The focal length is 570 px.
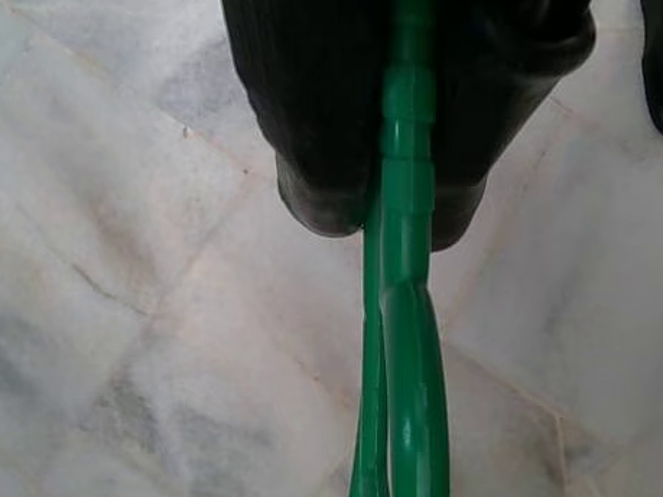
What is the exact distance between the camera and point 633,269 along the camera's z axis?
0.605 m

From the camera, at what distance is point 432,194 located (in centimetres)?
6.4

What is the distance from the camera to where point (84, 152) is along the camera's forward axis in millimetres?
626

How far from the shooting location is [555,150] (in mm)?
602

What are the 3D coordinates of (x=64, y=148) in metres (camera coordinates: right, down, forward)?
(-0.282, -0.106, 0.626)

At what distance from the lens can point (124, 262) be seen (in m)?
0.631

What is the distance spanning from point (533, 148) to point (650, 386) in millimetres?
298

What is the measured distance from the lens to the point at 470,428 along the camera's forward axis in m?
0.620

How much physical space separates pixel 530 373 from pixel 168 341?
401 millimetres

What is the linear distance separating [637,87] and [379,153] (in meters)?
0.636

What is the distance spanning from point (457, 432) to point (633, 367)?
21.0cm

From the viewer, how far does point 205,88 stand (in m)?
0.616

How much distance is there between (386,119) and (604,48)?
63.1 centimetres

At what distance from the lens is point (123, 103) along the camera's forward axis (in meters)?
0.620

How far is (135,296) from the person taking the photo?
2.076ft

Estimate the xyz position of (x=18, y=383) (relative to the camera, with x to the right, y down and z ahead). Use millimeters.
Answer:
(-346, 150, 643)

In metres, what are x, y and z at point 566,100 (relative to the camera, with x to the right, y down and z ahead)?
(0.250, -0.157, 0.598)

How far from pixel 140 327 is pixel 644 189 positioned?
569 millimetres
